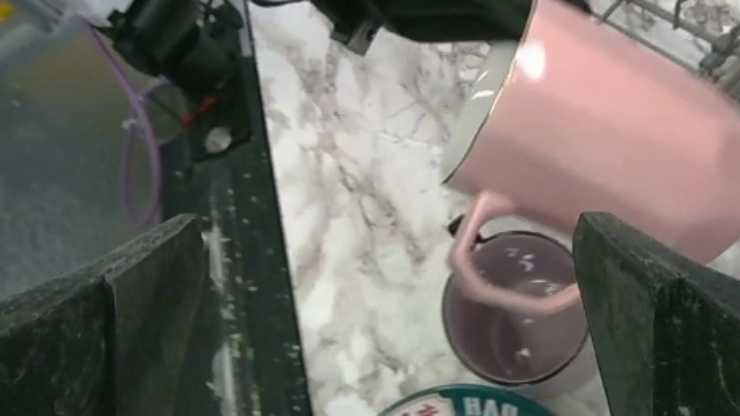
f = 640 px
If a function returns true when its first argument is nearer the camera, does `check(the mauve mug @ (515, 355), the pink mug @ (579, 121))` return true?
No
A list sorted from nearest to farthest from the camera puts the pink mug @ (579, 121) before the mauve mug @ (515, 355). Is that order correct or wrong?
Correct
Using clock directions with 12 straight ahead, is the mauve mug @ (515, 355) nearer 9 o'clock or 3 o'clock for someone behind the camera facing the same way?
3 o'clock
In a vertically flipped version of this photo, is the mauve mug @ (515, 355) on the left or right?
Right
Facing the same way as the lens, would the pink mug @ (579, 121) be off to your left or right?
Right
